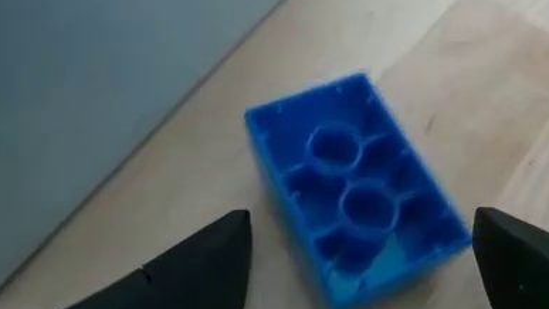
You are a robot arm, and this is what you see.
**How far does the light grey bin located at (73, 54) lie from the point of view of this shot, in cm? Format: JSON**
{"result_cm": 8.4}

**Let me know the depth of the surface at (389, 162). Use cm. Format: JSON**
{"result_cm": 10.2}

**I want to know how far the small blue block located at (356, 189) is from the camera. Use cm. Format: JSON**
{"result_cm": 9.7}

